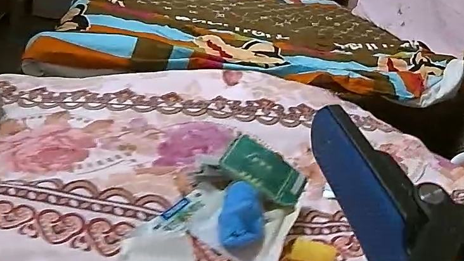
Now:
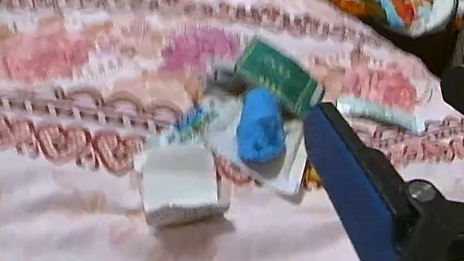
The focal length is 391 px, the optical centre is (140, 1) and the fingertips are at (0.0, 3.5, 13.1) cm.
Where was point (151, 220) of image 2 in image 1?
out of view
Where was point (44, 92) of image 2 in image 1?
[46, 183]
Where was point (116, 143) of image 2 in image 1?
[107, 229]
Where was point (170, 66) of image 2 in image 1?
[164, 161]
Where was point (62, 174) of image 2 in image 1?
[57, 254]
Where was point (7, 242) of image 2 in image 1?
out of view
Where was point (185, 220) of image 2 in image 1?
out of view
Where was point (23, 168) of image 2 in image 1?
[23, 247]
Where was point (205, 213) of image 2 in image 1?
out of view
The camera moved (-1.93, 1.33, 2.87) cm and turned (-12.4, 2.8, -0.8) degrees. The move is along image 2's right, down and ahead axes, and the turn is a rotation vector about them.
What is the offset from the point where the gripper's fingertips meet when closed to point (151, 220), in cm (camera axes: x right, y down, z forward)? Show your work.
Same point in image 1: out of view, so can't triangulate
Estimated depth: about 15.2 cm
Right of the camera: about 0.5 cm
Down from the camera: about 9.6 cm
Offset = (right, down, depth) - fingertips = (0.5, 9.6, 15.2) - (0.0, 3.5, 13.1) = (0.5, 6.1, 2.1) cm
Would closing now pinch that exact spot? no
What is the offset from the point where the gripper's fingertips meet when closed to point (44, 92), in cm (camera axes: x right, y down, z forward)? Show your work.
Same point in image 1: (46, 183)
Lens distortion: too large to triangulate
Estimated depth: about 23.2 cm
Right of the camera: about -5.9 cm
Down from the camera: about 5.6 cm
Offset = (right, down, depth) - fingertips = (-5.9, 5.6, 23.2) - (0.0, 3.5, 13.1) = (-5.9, 2.1, 10.1) cm
Would closing now pinch that exact spot? no
